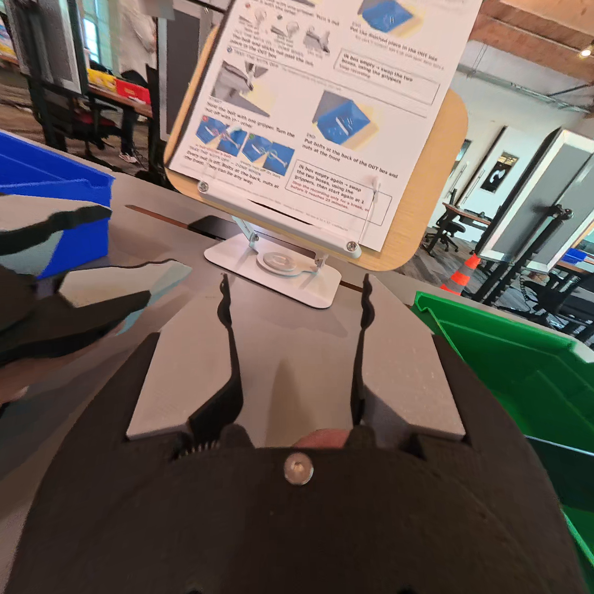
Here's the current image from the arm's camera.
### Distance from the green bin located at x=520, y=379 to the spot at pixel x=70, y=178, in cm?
about 62.4 cm

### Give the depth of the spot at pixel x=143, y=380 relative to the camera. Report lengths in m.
about 0.072 m

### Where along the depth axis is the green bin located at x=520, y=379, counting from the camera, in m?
about 0.331 m

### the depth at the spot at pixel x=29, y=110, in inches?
about 153.9 in

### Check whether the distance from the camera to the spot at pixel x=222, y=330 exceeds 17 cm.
no

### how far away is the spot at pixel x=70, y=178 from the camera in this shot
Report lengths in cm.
about 29.9 cm

